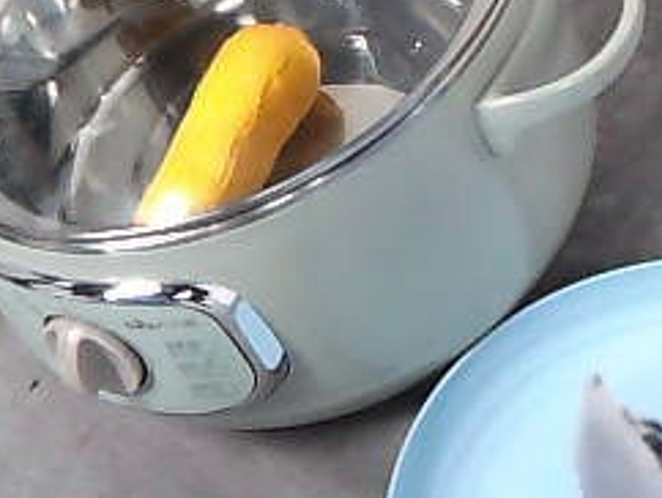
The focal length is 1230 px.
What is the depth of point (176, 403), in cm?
41.4
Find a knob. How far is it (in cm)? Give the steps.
Pixel: (91, 357)
Edges: (44, 335), (144, 385)
Size in pixels = sqrt((144 - 44)^2 + (385 - 335)^2) = 112 px
True size ≈ 3.7 cm
Distance = focal length * true size / size in pixels = 1230 * 3.7 / 112 = 40.6 cm
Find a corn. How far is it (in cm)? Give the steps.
Pixel: (255, 94)
Edges: (189, 109), (274, 159)
Size in pixels = sqrt((274 - 189)^2 + (159 - 109)^2) = 99 px
True size ≈ 3.7 cm
Distance = focal length * true size / size in pixels = 1230 * 3.7 / 99 = 46.0 cm
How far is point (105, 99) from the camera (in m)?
0.51
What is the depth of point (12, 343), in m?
0.56
